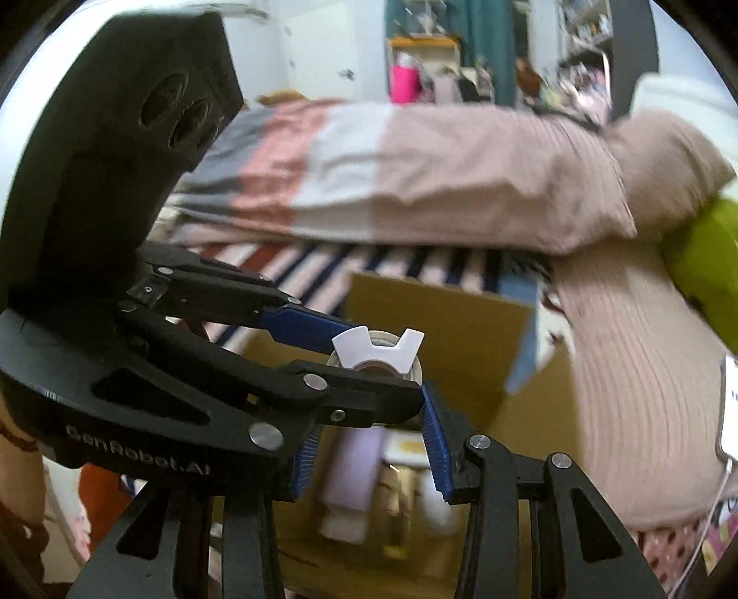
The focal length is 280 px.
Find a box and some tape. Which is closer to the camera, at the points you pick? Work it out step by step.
Box: at (443, 323), depth ≈ 18.2 cm
Tape: at (376, 357), depth ≈ 11.6 cm
Depths: 11.6 < 18.2
Answer: tape
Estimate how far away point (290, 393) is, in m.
0.065
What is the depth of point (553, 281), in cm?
41.2
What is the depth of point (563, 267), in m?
0.395
